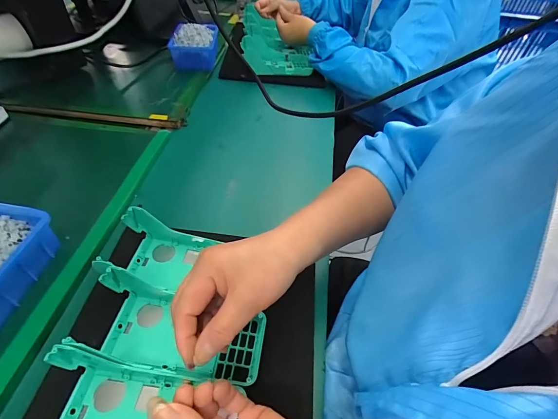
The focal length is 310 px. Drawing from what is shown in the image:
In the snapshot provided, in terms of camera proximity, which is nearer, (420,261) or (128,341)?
(420,261)

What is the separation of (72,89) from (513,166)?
792mm

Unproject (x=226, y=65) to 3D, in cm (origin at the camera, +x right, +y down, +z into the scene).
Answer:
(-11.7, -31.8, 68.4)

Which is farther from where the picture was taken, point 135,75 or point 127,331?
point 135,75

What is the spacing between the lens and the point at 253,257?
236 millimetres

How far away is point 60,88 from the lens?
2.145ft

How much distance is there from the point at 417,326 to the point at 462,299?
3.6 centimetres

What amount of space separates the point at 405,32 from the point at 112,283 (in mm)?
694

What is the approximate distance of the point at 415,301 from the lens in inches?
9.10

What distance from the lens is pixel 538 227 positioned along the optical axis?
0.18 metres

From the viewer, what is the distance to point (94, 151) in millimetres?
526

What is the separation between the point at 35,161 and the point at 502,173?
643 mm

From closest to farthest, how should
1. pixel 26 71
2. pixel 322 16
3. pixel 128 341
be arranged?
pixel 128 341, pixel 26 71, pixel 322 16

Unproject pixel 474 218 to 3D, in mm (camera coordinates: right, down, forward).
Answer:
(137, 6, 216)

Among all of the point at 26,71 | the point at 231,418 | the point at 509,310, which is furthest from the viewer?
the point at 26,71

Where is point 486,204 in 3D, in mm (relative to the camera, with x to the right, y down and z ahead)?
(142, -3, 213)

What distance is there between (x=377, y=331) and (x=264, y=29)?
85.6 cm

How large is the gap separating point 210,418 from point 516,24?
1370 mm

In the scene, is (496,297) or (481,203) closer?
(496,297)

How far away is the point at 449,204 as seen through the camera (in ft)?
0.76

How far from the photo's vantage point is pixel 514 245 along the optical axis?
190mm

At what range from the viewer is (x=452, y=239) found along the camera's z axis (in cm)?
22.4

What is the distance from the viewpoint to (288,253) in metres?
0.25
